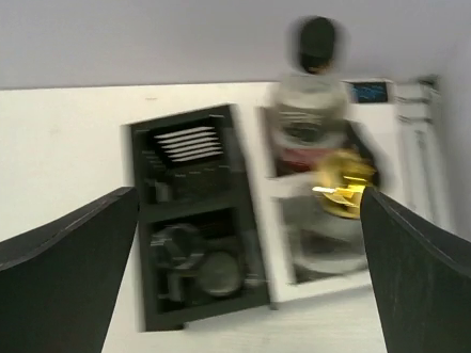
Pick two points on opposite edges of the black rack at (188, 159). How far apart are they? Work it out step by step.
Actual size ≈ 18.8 cm
Edge pixels: (172, 115), (208, 317)
Apparent size = √((208 - 172)² + (317 - 115)²) = 205 px
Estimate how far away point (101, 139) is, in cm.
54.0
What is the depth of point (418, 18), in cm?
46.4
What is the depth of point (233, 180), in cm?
37.3
